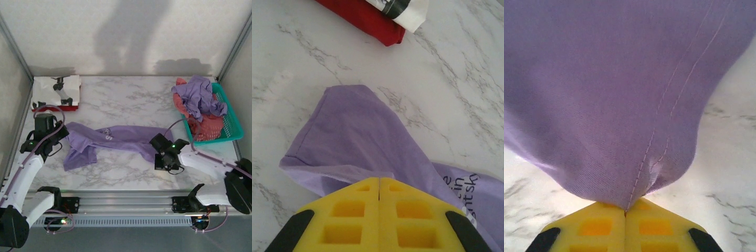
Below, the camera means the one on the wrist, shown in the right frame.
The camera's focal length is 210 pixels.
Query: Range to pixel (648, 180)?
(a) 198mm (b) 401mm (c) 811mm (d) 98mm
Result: (d) 98mm
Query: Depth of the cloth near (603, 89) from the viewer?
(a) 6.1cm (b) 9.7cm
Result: (b) 9.7cm
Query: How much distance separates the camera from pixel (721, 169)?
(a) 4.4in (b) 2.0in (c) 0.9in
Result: (a) 4.4in
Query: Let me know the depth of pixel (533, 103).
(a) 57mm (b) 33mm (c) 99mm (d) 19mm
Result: (c) 99mm
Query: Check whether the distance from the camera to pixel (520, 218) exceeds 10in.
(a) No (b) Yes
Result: (a) No
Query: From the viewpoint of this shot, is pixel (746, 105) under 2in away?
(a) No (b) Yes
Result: (a) No
